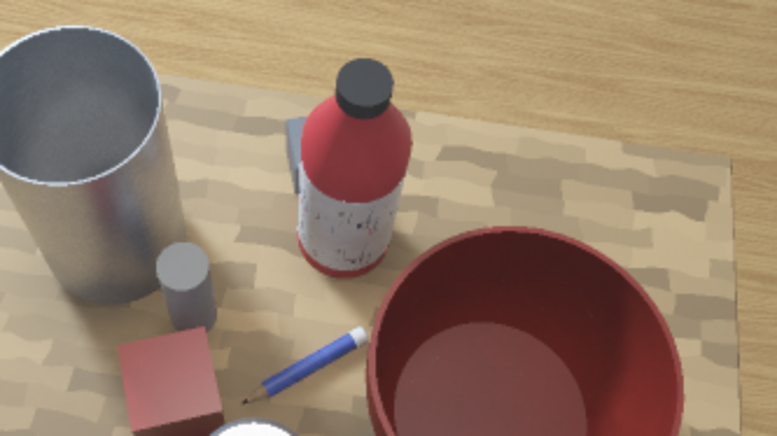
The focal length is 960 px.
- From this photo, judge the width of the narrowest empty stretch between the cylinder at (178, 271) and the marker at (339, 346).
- ~2.0 inches
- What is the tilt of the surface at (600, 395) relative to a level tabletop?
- ~65 degrees
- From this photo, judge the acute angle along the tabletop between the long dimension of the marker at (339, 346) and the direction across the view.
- ~33 degrees
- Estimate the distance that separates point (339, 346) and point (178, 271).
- ~4.9 inches
